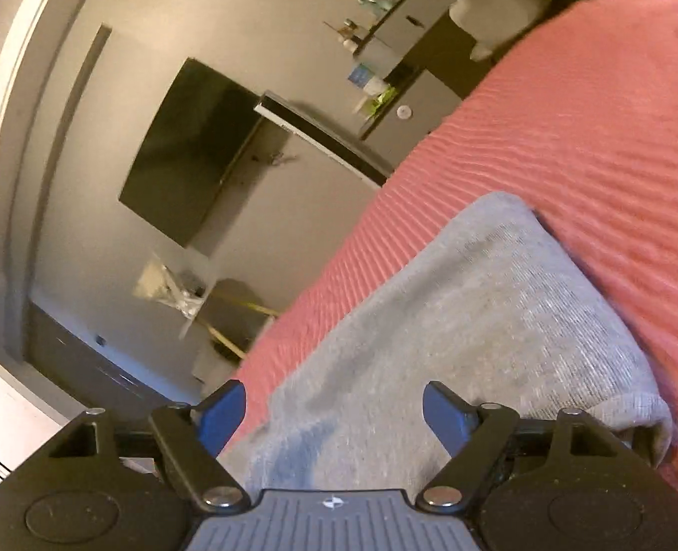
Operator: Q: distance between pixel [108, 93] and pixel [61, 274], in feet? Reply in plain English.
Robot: roughly 4.4ft
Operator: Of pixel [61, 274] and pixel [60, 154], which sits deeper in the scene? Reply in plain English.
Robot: The farther one is pixel [61, 274].
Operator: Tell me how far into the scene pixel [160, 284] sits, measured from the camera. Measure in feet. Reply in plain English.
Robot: Estimated at 6.3ft.
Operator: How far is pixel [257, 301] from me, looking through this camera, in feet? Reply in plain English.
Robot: The depth is 7.4ft.
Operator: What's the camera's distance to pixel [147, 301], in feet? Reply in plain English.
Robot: 7.2ft, roughly.
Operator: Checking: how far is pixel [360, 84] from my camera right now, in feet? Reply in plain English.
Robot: Maybe 5.2ft.
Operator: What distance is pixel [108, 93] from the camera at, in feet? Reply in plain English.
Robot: I'd say 5.4ft.
